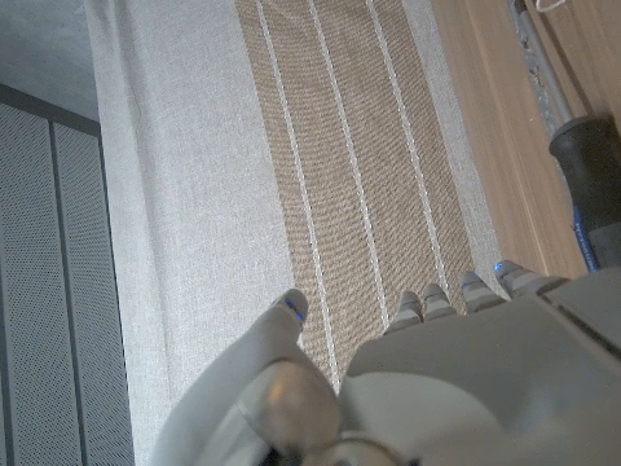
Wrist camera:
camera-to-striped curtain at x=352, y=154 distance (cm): 52.7
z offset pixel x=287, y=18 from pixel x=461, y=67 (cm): 19.6
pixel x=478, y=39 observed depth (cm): 31.7
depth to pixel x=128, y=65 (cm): 76.1
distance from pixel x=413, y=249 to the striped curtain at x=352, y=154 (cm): 19.4
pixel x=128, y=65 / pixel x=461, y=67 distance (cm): 74.4
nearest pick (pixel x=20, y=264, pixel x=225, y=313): pixel x=225, y=313
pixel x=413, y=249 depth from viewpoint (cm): 47.0
